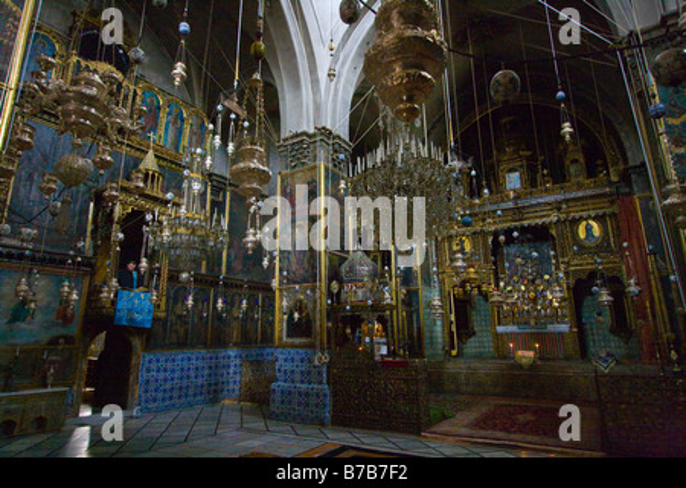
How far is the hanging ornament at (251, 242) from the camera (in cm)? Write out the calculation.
Opposite edges: (257, 231), (247, 254)
True size ≈ 26.2 cm
Size in pixels = √((257 − 247)² + (254 − 231)²) = 25 px
Focal length ≈ 390 px
Depth = focal length × true size / size in pixels = 390 × 26.2 / 25 = 408.7 cm
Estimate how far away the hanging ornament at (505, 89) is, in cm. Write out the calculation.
Opposite edges: (504, 69), (504, 104)
True size ≈ 31.6 cm
Size in pixels = 104 − 69 = 35 px
Depth = focal length × true size / size in pixels = 390 × 31.6 / 35 = 352.1 cm
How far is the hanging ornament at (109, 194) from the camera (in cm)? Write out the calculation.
Opposite edges: (110, 182), (110, 204)
True size ≈ 24.7 cm
Size in pixels = 204 − 182 = 22 px
Depth = focal length × true size / size in pixels = 390 × 24.7 / 22 = 437.9 cm
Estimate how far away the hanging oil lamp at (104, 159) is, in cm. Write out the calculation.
Opposite edges: (100, 142), (100, 173)
True size ≈ 29.9 cm
Size in pixels = 173 − 142 = 31 px
Depth = focal length × true size / size in pixels = 390 × 29.9 / 31 = 376.2 cm
